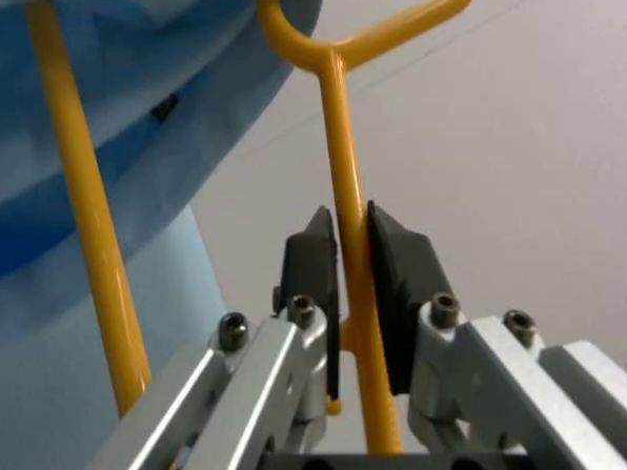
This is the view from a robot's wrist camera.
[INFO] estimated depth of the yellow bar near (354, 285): 0.126 meters
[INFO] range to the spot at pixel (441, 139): 0.670 meters
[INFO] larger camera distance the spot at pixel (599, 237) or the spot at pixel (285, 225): The spot at pixel (599, 237)
